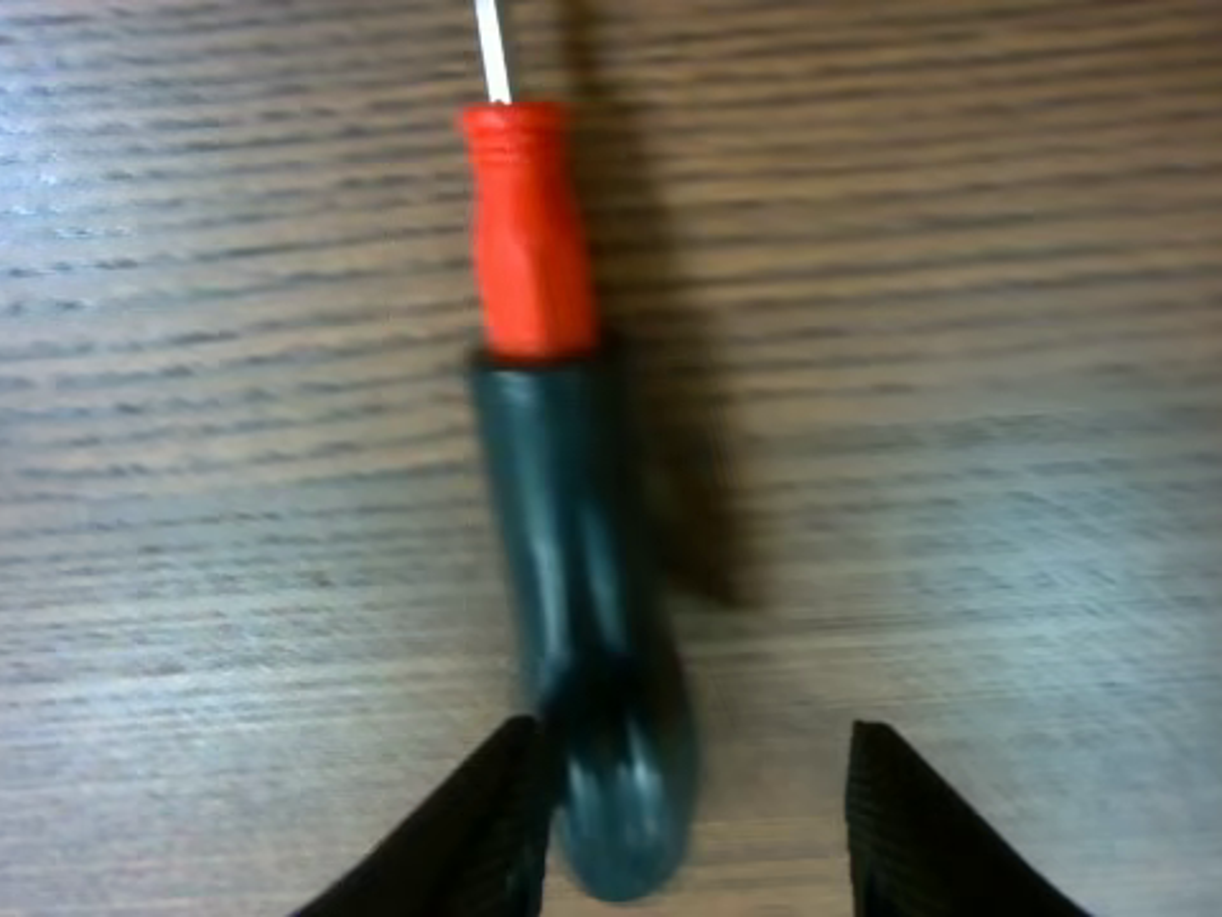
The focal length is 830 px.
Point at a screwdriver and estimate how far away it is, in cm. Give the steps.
Position in the image: (602, 676)
Edges: (486, 463), (633, 435)
Size in pixels = √((633 - 486)² + (463 - 435)²) = 150 px
True size ≈ 1.7 cm
Distance = focal length · true size / size in pixels = 830 · 1.7 / 150 = 9.4 cm
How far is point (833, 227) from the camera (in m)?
0.093
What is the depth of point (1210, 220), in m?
0.094
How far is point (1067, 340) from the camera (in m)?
0.100
